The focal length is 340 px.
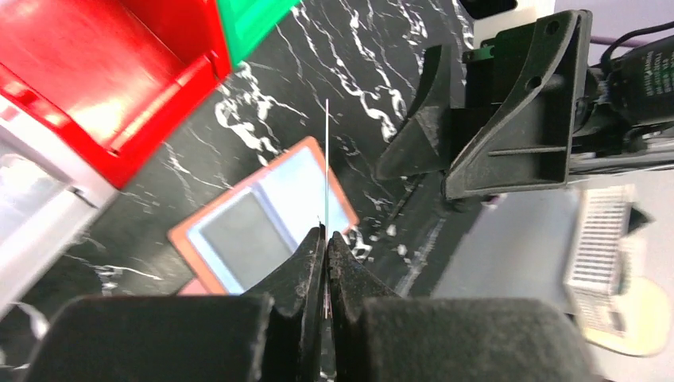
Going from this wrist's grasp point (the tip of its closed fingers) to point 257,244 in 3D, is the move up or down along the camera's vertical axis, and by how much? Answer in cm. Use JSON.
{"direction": "down", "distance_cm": 2.5}

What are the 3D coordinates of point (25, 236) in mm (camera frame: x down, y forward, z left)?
(22, 175, 158)

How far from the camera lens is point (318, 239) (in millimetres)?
130

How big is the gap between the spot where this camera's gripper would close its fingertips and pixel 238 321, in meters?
0.117

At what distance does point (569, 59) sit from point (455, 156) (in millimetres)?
106

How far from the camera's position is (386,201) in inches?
16.03

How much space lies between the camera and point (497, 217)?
568 mm

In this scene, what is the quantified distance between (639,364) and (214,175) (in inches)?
42.58

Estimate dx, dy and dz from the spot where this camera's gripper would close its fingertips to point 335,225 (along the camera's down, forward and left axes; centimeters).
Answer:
(1.4, 19.9, -0.7)

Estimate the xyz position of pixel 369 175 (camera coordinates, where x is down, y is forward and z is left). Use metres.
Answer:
(-0.021, 0.393, -0.045)

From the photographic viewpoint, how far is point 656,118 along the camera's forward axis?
230 millimetres

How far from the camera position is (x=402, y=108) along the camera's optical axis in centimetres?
43.2

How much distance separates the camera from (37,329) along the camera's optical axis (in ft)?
0.691

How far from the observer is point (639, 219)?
733mm

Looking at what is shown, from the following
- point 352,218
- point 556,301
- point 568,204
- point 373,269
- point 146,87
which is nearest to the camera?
point 146,87

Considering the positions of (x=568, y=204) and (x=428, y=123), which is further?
(x=568, y=204)

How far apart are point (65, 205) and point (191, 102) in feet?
0.330

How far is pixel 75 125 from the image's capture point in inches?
6.48

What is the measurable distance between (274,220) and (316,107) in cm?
12.6

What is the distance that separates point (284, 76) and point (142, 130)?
0.516 ft

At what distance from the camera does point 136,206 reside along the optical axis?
0.247 metres

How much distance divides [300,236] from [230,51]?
167mm

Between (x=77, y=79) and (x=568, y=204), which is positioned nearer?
(x=77, y=79)

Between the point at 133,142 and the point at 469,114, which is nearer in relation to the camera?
the point at 133,142

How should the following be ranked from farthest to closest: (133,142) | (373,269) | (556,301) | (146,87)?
(556,301), (373,269), (146,87), (133,142)

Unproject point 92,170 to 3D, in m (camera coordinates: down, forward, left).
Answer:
(-0.013, 0.187, 0.131)

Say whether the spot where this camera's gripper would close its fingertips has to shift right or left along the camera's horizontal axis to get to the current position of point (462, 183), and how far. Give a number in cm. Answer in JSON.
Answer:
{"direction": "right", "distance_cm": 7.7}
